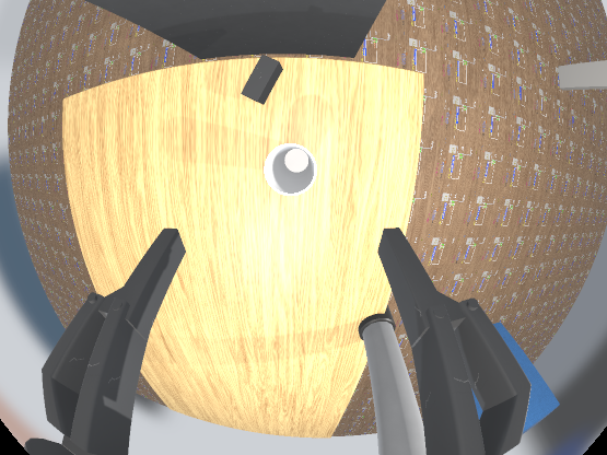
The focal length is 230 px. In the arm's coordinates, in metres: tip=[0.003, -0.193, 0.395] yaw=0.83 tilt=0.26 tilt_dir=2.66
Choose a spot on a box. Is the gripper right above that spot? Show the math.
Box: at (263, 79)
Going straight down, the gripper lands at: (304, 163)
Gap right in the image ≈ -0.061 m
Gap up in the image ≈ 0.134 m
Image right, in the arm's axes = (cos(yaw), sin(yaw)) = (cos(0.83), sin(0.83)) = (0.675, 0.738)
Image up, in the arm's axes = (-sin(yaw), cos(yaw)) = (-0.738, 0.675)
Move = gap right * image right + gap up * image up = -0.061 * (0.675, 0.738) + 0.134 * (-0.738, 0.675) = (-0.140, 0.045) m
Target = tip + move = (0.003, -0.193) + (-0.140, 0.045) = (-0.137, -0.148) m
Distance to move = sqrt((-0.140)^2 + 0.045^2) = 0.147 m
Lined up (within 0.02 m)? 0.147 >= 0.02, so no
